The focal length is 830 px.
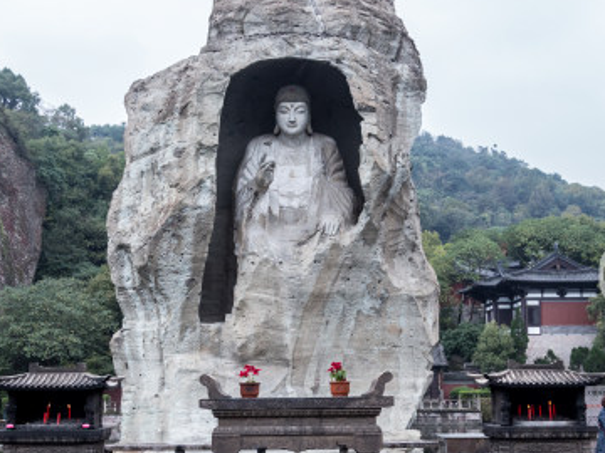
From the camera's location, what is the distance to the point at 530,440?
12060 millimetres

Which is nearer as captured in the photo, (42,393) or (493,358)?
(42,393)

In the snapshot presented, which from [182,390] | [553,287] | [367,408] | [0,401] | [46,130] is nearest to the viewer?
[367,408]

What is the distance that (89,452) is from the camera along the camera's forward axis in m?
12.2

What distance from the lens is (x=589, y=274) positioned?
137ft

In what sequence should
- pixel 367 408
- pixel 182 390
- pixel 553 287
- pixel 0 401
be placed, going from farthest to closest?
pixel 553 287
pixel 0 401
pixel 182 390
pixel 367 408

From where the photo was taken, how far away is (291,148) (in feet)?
59.5

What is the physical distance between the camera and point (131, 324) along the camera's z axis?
1758 cm

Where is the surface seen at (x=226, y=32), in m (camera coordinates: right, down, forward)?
(-1.63, -4.13, 17.89)

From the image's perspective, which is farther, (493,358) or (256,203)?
(493,358)

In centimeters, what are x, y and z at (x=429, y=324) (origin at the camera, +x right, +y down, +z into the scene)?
(269, 209, 1743)

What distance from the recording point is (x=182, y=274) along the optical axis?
673 inches

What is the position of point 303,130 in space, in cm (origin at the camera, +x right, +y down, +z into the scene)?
(2, -209, 1812)

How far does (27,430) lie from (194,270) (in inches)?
227

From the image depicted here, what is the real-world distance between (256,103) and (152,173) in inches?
114

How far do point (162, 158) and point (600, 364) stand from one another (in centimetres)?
2627

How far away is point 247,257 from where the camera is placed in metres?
17.4

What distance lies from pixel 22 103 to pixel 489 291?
111 ft

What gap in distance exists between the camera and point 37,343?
32057 millimetres

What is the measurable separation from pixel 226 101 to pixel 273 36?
179 cm

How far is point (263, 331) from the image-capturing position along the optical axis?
16899 mm

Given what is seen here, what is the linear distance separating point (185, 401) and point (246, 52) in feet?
24.1

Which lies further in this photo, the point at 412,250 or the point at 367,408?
the point at 412,250
